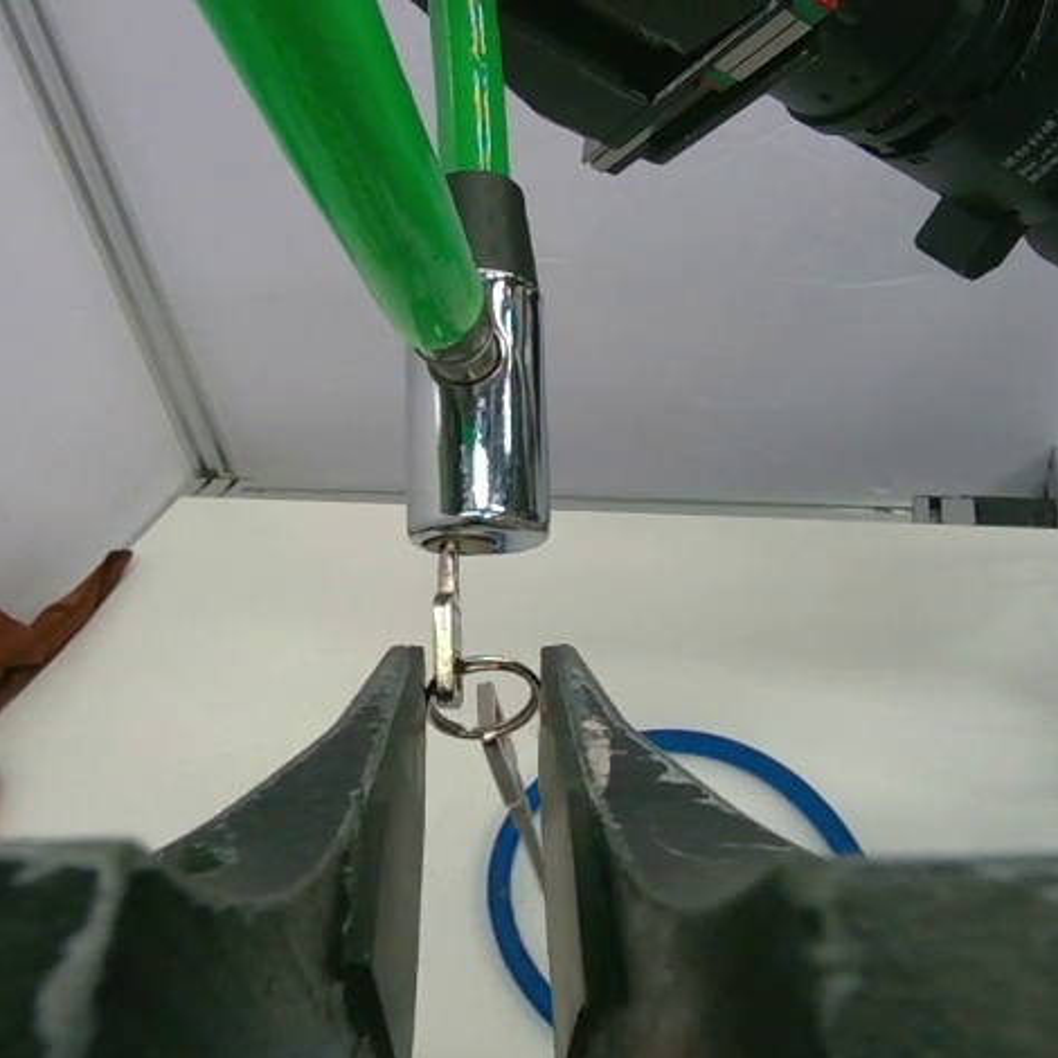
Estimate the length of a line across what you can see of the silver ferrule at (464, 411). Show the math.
True span ≈ 2.0 cm
Endpoints: (408, 411), (543, 411)
Span in pixels = 543 - 408 = 135 px
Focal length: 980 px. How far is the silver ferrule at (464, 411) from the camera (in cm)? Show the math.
Depth = focal length · true span / span in pixels = 980 · 2.0 / 135 = 14.5 cm
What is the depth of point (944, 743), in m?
0.51
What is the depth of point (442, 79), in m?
0.16
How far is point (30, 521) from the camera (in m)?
0.77
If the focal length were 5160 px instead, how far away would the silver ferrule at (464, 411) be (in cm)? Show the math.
Depth = focal length · true span / span in pixels = 5160 · 2.0 / 135 = 76.4 cm
